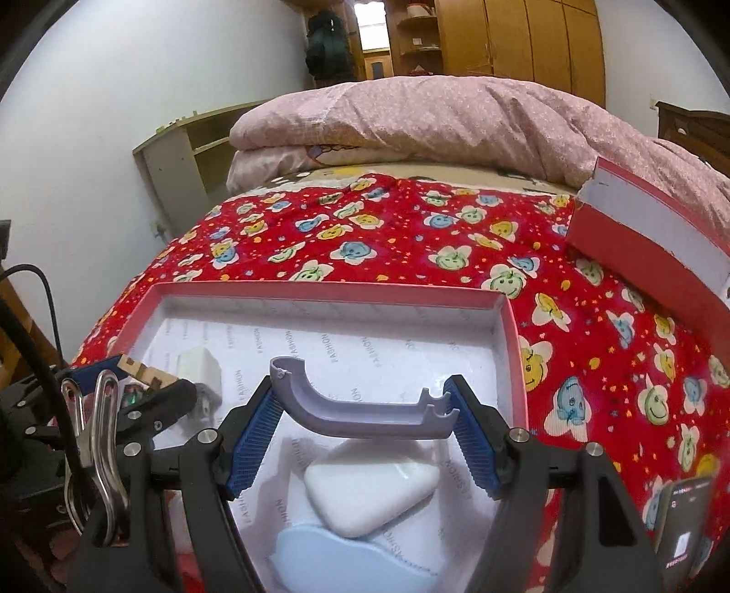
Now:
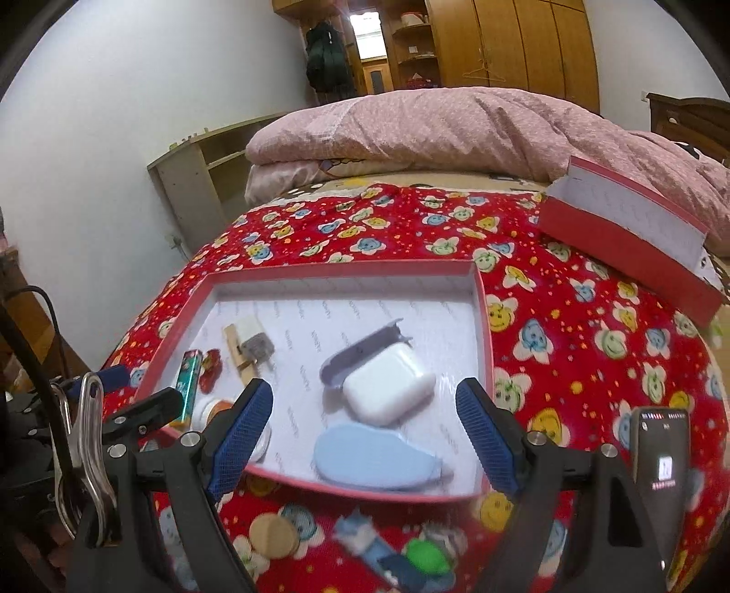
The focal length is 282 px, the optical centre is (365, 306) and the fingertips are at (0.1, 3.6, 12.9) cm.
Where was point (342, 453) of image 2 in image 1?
[305, 565]
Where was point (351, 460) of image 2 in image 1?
[317, 575]
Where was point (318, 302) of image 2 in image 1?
[282, 332]
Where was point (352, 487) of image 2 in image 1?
out of view
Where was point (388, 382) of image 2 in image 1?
[370, 482]
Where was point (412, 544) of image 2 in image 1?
out of view
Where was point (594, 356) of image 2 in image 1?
[635, 424]
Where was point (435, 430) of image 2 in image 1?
[432, 536]
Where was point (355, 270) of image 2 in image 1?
[333, 293]
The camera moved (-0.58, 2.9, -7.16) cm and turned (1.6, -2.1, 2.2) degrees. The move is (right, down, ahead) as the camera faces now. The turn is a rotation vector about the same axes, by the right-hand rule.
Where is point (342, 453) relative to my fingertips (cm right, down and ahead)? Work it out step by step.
Same point in image 1: (305, 565)
Lens distortion: too large to triangulate
Depth ≈ 15.1 cm
Right of the camera ≈ -1.4 cm
Down from the camera ≈ 8.7 cm
Offset = (right, down, depth) - fingertips = (-1.4, 8.7, 15.1) - (0.1, 3.6, 12.9) = (-1.5, 5.1, 2.2) cm
Between the fingers? no
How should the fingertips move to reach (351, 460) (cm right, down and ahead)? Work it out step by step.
Same point in image 1: (317, 575)
Lens distortion: too large to triangulate
Depth ≈ 14.7 cm
Right of the camera ≈ -0.8 cm
Down from the camera ≈ 9.0 cm
Offset = (right, down, depth) - fingertips = (-0.8, 9.0, 14.7) - (0.1, 3.6, 12.9) = (-0.9, 5.4, 1.8) cm
Between the fingers? no
